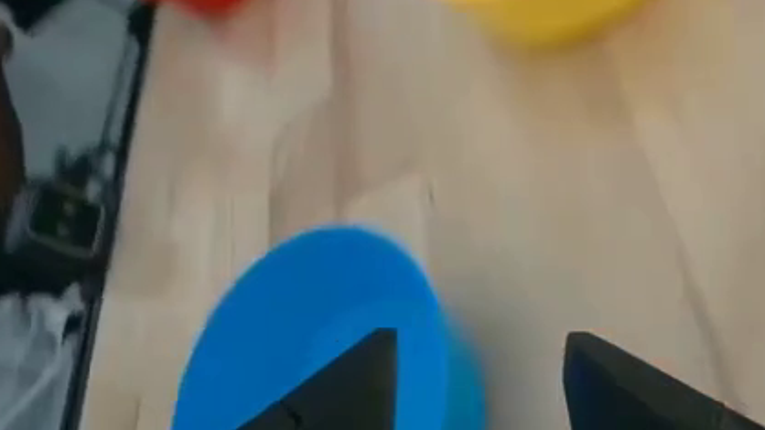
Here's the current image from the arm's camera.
**need to line the fingers up with the light blue bowl at (286, 324), which way, left or right?**
left

**the depth at the light blue bowl at (286, 324)?**
around 9.3 inches

